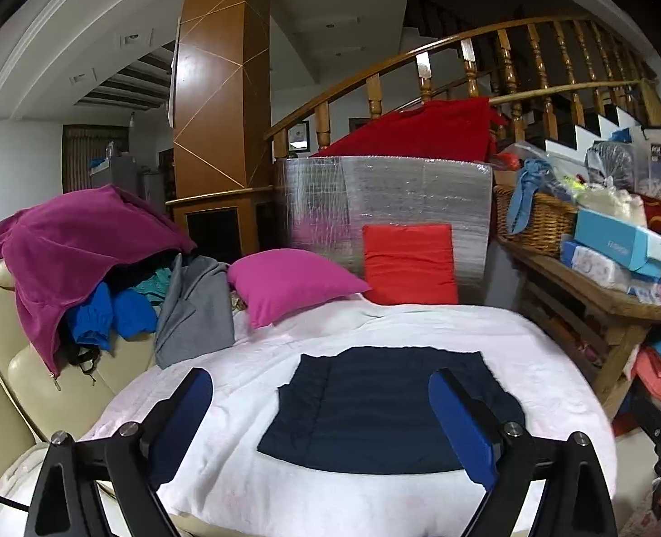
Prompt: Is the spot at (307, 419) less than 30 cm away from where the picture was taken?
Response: No

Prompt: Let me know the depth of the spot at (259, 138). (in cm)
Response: 117.1 cm

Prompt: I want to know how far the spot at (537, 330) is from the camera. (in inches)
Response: 29.7 in

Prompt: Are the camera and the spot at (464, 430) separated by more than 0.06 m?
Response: Yes

